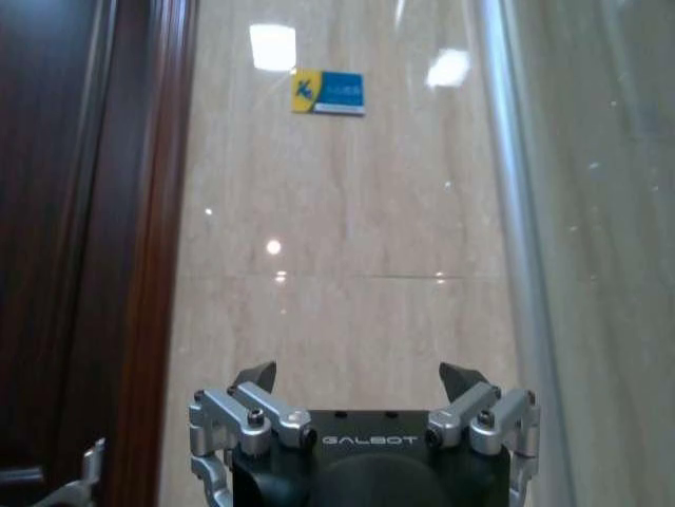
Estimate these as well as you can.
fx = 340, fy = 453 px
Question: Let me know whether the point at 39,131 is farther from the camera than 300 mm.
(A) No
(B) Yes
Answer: (B)

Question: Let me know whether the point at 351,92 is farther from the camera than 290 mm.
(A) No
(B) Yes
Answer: (B)

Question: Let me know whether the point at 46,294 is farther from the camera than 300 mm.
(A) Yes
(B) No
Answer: (A)

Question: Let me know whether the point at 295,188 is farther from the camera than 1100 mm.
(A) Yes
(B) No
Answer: (B)

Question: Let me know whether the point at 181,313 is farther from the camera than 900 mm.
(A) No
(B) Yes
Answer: (A)

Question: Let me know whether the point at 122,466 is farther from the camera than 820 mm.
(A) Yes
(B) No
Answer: (B)

